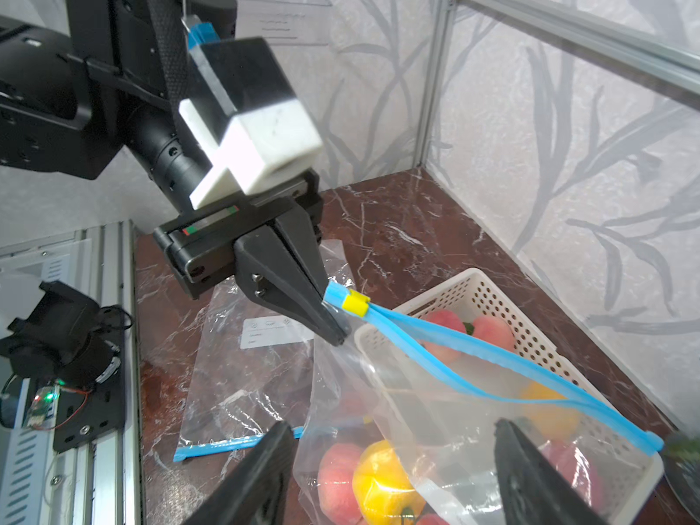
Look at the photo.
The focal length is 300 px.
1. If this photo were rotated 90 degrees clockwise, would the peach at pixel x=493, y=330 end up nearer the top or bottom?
Bottom
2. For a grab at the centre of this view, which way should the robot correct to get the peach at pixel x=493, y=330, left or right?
Right
